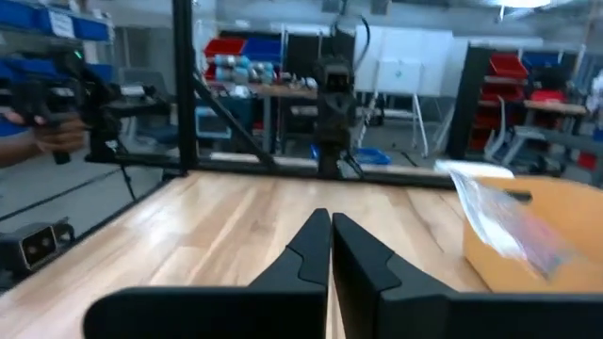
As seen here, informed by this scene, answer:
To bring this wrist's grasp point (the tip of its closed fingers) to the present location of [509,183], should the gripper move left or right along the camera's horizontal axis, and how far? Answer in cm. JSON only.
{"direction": "right", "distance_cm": 30.8}

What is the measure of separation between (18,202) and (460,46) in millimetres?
5550

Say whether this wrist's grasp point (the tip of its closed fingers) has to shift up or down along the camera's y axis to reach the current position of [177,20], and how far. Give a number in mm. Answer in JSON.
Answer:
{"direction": "up", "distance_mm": 360}

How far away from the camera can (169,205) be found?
0.58 m

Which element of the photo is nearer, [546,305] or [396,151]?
[546,305]

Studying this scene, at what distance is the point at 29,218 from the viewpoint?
215.0cm

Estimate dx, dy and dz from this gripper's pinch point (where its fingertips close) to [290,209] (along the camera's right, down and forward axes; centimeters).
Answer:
(-3.5, 5.6, 48.5)

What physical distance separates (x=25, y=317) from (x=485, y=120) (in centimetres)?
500.0

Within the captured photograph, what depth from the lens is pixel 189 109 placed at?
741 millimetres

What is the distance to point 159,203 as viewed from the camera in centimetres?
58.3

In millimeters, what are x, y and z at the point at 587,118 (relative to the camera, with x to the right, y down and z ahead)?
(2534, -475, 2690)

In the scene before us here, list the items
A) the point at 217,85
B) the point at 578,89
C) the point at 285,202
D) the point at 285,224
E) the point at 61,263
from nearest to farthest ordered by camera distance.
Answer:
the point at 61,263
the point at 285,224
the point at 285,202
the point at 217,85
the point at 578,89

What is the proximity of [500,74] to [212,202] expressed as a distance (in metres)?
4.68

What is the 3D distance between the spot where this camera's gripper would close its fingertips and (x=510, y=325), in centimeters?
7.5

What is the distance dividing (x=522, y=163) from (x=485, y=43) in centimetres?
228.3

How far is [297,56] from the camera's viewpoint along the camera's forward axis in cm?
442.9

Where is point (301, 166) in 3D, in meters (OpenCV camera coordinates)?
(-0.004, -0.014, 0.826)

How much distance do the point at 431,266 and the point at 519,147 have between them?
10.896 feet

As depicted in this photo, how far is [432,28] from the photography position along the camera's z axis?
469.9cm

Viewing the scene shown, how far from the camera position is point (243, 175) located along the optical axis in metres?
0.77

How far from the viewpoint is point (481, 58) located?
4.12 meters

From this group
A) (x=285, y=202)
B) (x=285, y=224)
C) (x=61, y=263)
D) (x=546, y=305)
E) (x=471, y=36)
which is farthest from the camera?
(x=471, y=36)

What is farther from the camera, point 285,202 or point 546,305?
point 285,202

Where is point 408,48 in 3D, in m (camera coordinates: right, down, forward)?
(1.602, -1.876, 4.624)

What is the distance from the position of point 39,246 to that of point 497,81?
16.156 feet

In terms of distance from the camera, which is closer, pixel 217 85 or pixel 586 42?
pixel 217 85

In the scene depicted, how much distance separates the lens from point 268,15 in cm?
503.2
